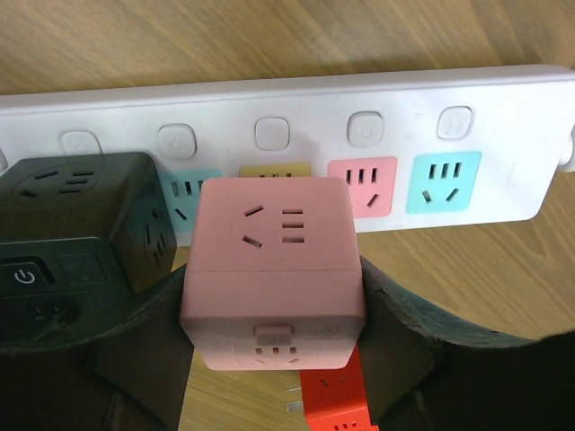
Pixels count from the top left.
camera depth of point 20,120 - 15.3 cm
camera-nearest of the pink cube at pixel 274,260 and the white power strip at pixel 314,102 - The pink cube
depth to point 348,268 - 11.8 cm
point 294,223 camera depth - 12.8 cm
range delta point 555,285 minus point 429,103 - 11.8 cm
